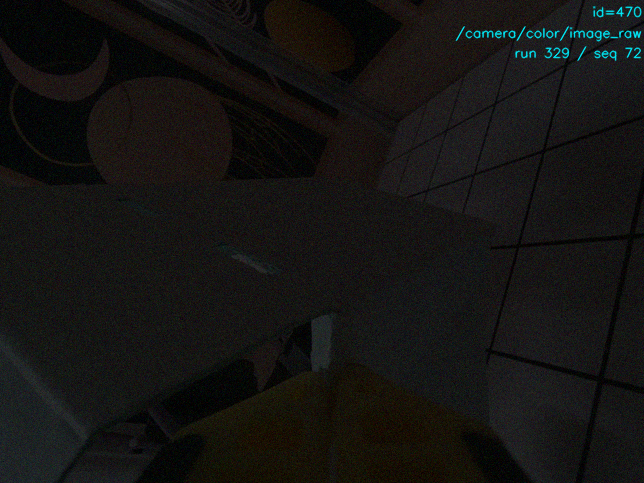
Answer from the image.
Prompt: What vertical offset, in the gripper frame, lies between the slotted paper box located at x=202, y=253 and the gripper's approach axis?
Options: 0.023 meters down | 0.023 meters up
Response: 0.023 meters up

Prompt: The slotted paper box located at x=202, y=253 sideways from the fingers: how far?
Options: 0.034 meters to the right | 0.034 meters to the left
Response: 0.034 meters to the left

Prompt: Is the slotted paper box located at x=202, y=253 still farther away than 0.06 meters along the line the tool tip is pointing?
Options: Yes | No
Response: No

